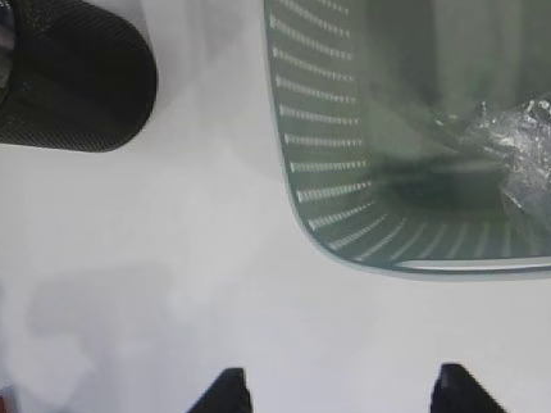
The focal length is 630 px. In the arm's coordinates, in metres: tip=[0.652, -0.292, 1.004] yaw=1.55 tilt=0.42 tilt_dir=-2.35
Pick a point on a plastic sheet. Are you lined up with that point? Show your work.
Plastic sheet: at (545, 151)
Going straight down, the gripper lands at: (425, 281)
Gap right in the picture ≈ 0.040 m
Gap up in the picture ≈ 0.046 m
Picture right, in the arm's axes = (cos(yaw), sin(yaw)) = (cos(1.55), sin(1.55)) = (0.021, 1.000)
Picture up, in the arm's axes = (-sin(yaw), cos(yaw)) = (-1.000, 0.021)
Move = gap right × picture right + gap up × picture up = 0.040 × (0.021, 1.000) + 0.046 × (-1.000, 0.021) = (-0.045, 0.041) m
Goal = tip + move = (0.652, -0.292) + (-0.045, 0.041) = (0.607, -0.251) m
Length of the move = √((-0.045)² + 0.041²) = 0.061 m
Lined up (within 0.02 m)? 0.061 ≥ 0.02, so no
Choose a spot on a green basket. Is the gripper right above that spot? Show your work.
Green basket: at (317, 210)
Going straight down, the gripper lands at: (425, 281)
Gap right in the picture ≈ -0.046 m
Gap up in the picture ≈ 0.023 m
Picture right, in the arm's axes = (cos(yaw), sin(yaw)) = (cos(1.55), sin(1.55)) = (0.021, 1.000)
Picture up, in the arm's axes = (-sin(yaw), cos(yaw)) = (-1.000, 0.021)
Move = gap right × picture right + gap up × picture up = -0.046 × (0.021, 1.000) + 0.023 × (-1.000, 0.021) = (-0.024, -0.046) m
Goal = tip + move = (0.652, -0.292) + (-0.024, -0.046) = (0.628, -0.338) m
Length of the move = √((-0.024)² + (-0.046)²) = 0.052 m
Lined up (within 0.02 m)? 0.052 ≥ 0.02, so no
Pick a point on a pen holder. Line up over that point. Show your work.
Pen holder: at (48, 66)
Going straight down, the gripper lands at: (425, 281)
Gap right in the picture ≈ -0.170 m
Gap up in the picture ≈ 0.083 m
Picture right, in the arm's axes = (cos(yaw), sin(yaw)) = (cos(1.55), sin(1.55)) = (0.021, 1.000)
Picture up, in the arm's axes = (-sin(yaw), cos(yaw)) = (-1.000, 0.021)
Move = gap right × picture right + gap up × picture up = -0.170 × (0.021, 1.000) + 0.083 × (-1.000, 0.021) = (-0.087, -0.168) m
Goal = tip + move = (0.652, -0.292) + (-0.087, -0.168) = (0.565, -0.460) m
Length of the move = √((-0.087)² + (-0.168)²) = 0.189 m
Lined up to begin with (within 0.02 m)? 0.189 ≥ 0.02, so no
